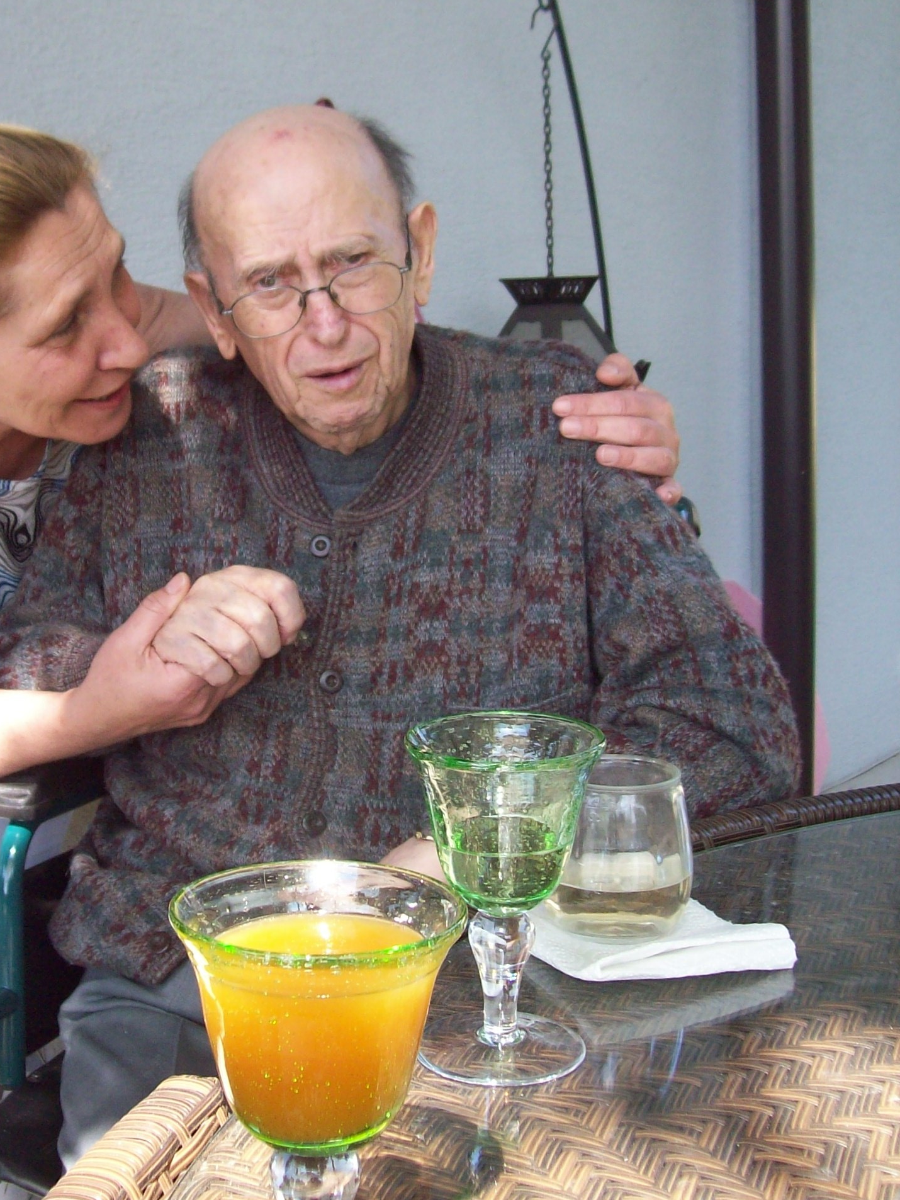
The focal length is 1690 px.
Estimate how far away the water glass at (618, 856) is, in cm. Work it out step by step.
Edge pixels: (618, 754), (618, 935)
True size ≈ 10.6 cm
Size in the image = 935 − 754 = 181 px
Distance from the camera = focal length × true size / size in the image = 1690 × 10.6 / 181 = 99.0 cm
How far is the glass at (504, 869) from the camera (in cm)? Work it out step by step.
Edge pixels: (504, 711), (504, 1085)
True size ≈ 18.6 cm
Size in the image = 1085 − 711 = 374 px
Distance from the camera = focal length × true size / size in the image = 1690 × 18.6 / 374 = 84.0 cm
